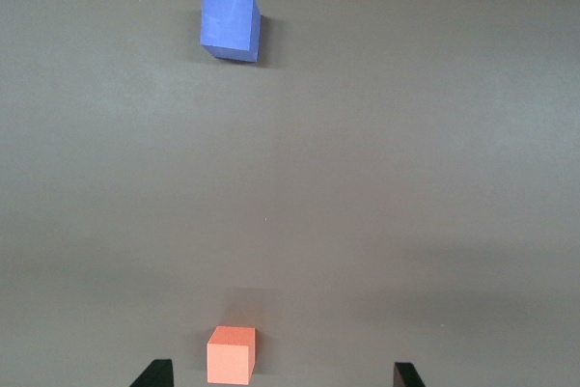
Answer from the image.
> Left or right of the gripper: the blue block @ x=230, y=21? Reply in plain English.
The lateral correction needed for the blue block @ x=230, y=21 is to the left.
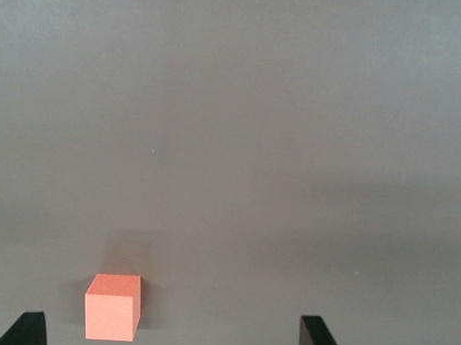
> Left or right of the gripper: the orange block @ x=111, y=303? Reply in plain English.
The lateral correction needed for the orange block @ x=111, y=303 is to the left.
